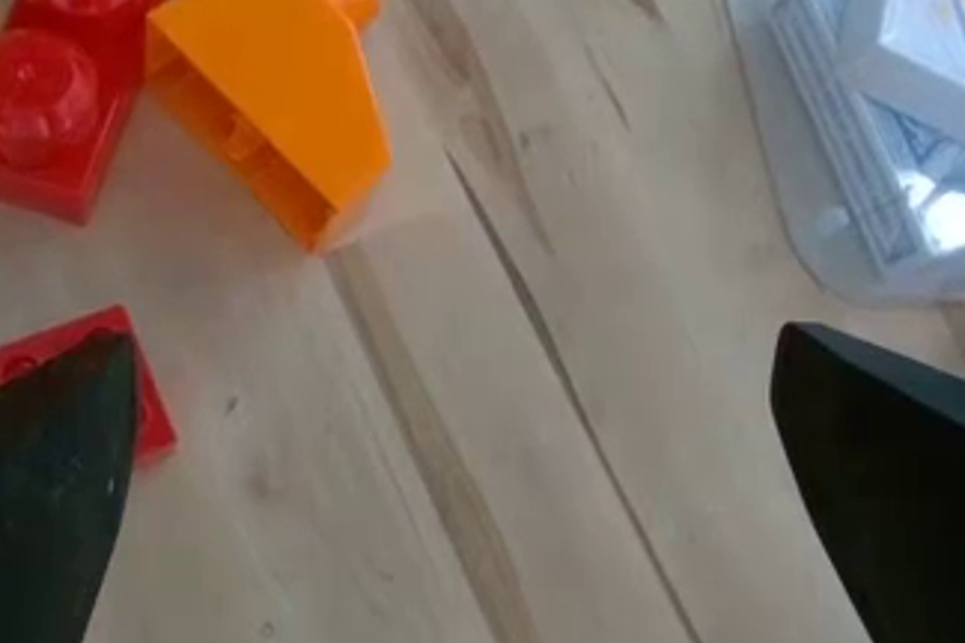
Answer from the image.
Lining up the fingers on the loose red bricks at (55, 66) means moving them 0.081 meters left and 0.014 meters up.
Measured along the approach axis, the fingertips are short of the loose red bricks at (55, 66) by 0.105 meters.
